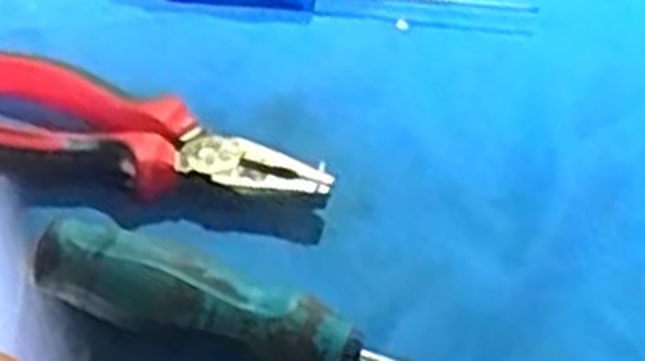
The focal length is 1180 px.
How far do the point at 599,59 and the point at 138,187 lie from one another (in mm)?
231

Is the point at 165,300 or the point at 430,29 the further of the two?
the point at 430,29

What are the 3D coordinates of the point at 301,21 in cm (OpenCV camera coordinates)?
(-1.0, -7.2, 54.0)

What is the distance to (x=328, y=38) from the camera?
0.534 meters

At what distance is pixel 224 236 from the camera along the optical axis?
426 mm

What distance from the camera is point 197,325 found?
0.370 meters

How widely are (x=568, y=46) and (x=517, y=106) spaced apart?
2.20 inches

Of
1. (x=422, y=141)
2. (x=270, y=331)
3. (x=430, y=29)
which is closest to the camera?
(x=270, y=331)

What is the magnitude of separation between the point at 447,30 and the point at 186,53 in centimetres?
12.3

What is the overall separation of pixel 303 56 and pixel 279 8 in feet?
0.113

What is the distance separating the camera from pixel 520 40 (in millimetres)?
551

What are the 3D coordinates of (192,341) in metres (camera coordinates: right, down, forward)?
(-0.041, 0.051, 0.373)

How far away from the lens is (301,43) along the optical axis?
1.735 feet

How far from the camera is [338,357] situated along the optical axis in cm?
36.8

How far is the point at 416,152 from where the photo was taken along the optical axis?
0.479 metres

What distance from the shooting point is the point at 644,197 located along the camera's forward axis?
476 millimetres

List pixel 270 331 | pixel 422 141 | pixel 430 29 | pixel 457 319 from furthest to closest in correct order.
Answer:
pixel 430 29
pixel 422 141
pixel 457 319
pixel 270 331

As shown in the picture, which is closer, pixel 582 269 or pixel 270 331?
pixel 270 331

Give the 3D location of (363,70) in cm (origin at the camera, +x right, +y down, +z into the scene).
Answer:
(1.8, -4.8, 51.6)

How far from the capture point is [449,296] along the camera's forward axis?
41.4 cm

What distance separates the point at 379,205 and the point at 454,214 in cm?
2.8

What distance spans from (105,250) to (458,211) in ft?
0.476
